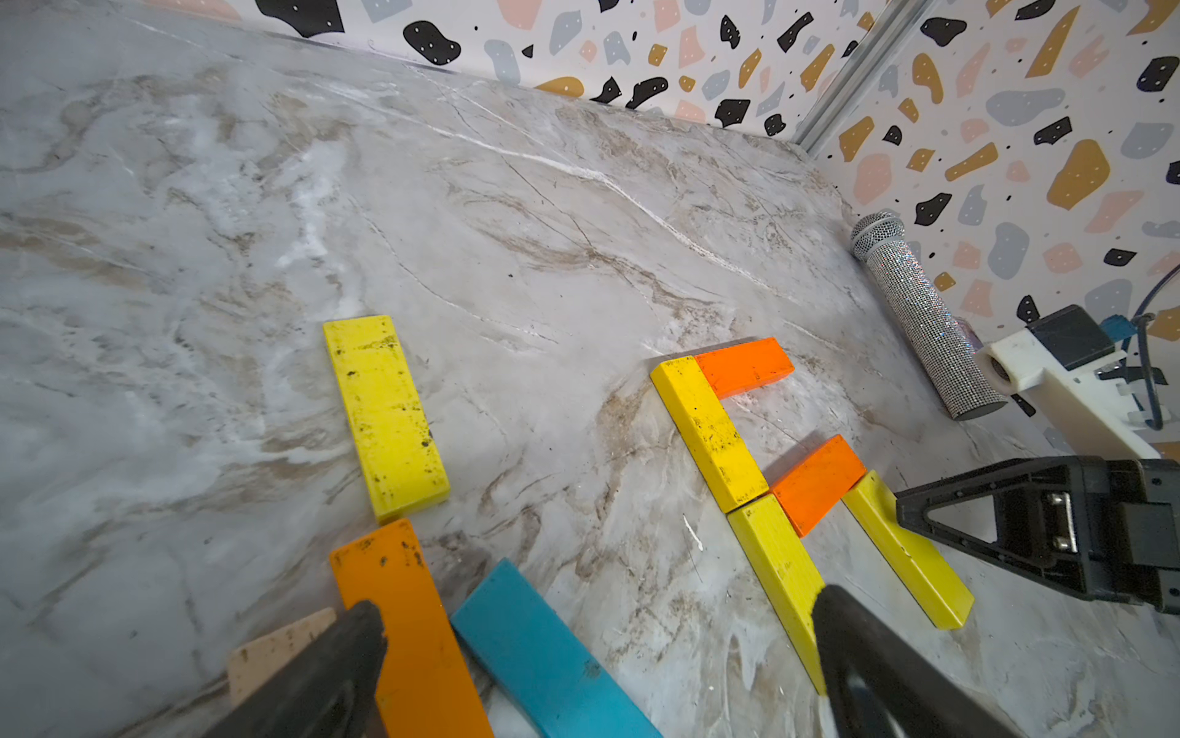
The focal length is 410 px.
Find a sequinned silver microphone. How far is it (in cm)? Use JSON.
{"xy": [925, 320], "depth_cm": 40.0}
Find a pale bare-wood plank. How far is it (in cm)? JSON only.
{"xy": [274, 652], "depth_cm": 12.9}
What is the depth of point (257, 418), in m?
0.173
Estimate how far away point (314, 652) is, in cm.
7.9
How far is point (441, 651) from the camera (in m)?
0.145
